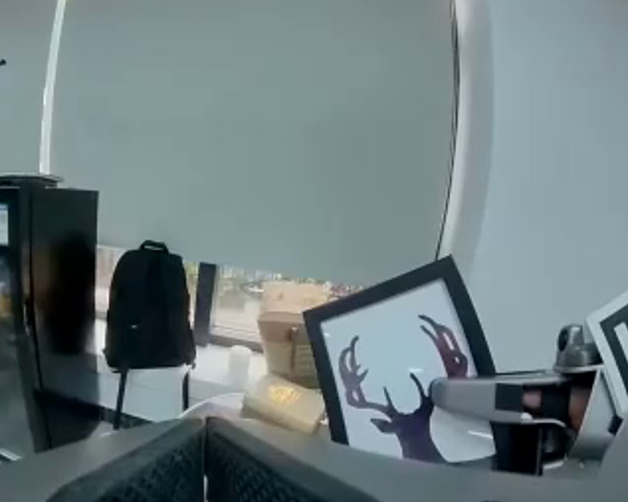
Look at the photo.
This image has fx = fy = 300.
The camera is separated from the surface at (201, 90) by 106.8 cm.
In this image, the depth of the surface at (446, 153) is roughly 120.7 cm.
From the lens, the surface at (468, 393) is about 22.5 cm away.
